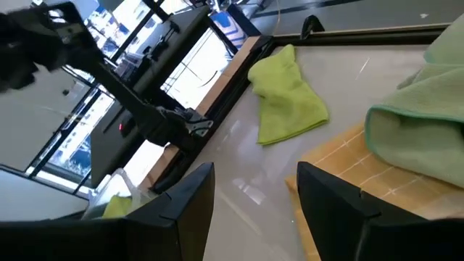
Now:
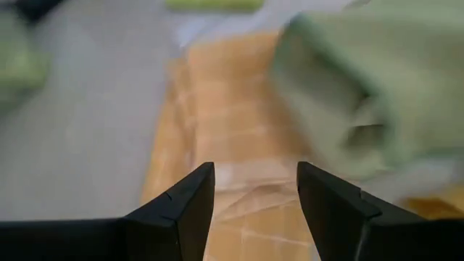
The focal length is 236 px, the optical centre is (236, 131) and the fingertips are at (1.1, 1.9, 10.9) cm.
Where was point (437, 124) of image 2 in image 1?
out of view
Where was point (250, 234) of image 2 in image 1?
out of view
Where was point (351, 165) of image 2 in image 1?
out of view
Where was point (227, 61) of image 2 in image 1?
[330, 159]
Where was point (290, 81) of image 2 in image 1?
[392, 147]
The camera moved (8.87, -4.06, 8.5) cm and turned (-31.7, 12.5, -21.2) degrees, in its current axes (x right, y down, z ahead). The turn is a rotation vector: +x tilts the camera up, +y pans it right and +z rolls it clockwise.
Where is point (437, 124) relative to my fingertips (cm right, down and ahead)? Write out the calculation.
Same point in image 1: out of view, so can't triangulate
Depth by eye ≈ 18.1 cm
Right of the camera ≈ 15.6 cm
Down from the camera ≈ -0.6 cm
Offset = (right, down, depth) − fingertips = (15.6, -0.6, 18.1) − (1.1, 1.9, 10.9) = (14.5, -2.5, 7.2) cm
Is that point where the fingertips would close? no
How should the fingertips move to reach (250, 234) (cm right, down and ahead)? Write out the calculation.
Same point in image 1: out of view, so can't triangulate
Depth by eye ≈ 22.1 cm
Right of the camera = (x − centre x) × depth ÷ focal length = (250 − 236) × 22.1 ÷ 236 = 1.3 cm
Down from the camera = (y − centre y) × depth ÷ focal length = (234 − 131) × 22.1 ÷ 236 = 9.6 cm
Offset = (right, down, depth) − fingertips = (1.3, 9.6, 22.1) − (1.1, 1.9, 10.9) = (0.2, 7.7, 11.2) cm
Is that point where the fingertips would close? no
